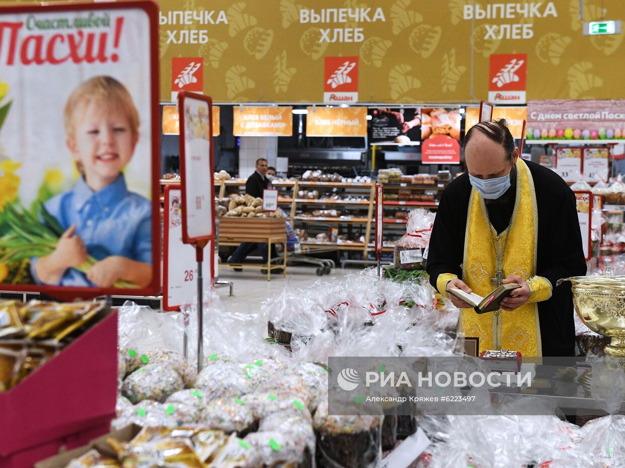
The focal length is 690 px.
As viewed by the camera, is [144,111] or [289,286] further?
[289,286]

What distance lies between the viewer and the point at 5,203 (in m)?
1.22

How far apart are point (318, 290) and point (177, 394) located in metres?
1.60

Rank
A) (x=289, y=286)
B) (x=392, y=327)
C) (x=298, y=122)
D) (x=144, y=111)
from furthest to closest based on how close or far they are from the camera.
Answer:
(x=298, y=122)
(x=289, y=286)
(x=392, y=327)
(x=144, y=111)

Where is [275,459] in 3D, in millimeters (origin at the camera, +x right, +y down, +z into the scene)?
(-60, 361, 1108)

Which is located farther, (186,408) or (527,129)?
(527,129)

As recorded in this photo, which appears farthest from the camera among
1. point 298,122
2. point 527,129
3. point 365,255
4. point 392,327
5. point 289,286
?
point 298,122

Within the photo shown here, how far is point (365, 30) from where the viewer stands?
24.5 ft

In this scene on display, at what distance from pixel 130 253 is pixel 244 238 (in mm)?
10006

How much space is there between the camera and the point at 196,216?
1438mm

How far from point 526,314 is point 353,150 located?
45.1ft

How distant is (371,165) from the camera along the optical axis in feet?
51.6

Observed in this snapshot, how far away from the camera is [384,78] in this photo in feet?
24.9

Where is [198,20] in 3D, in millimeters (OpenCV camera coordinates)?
(-1251, -2340, 7616)

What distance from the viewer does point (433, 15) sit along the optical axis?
727cm

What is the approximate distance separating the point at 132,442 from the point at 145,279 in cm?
26

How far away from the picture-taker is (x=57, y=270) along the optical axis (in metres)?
1.19

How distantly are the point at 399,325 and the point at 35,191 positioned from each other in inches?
38.2

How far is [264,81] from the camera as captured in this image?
7.74 m

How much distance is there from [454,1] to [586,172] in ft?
7.39

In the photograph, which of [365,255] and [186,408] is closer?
[186,408]

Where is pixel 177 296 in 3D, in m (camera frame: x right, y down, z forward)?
(-0.41, 0.19, 2.13)

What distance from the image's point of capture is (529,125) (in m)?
6.73
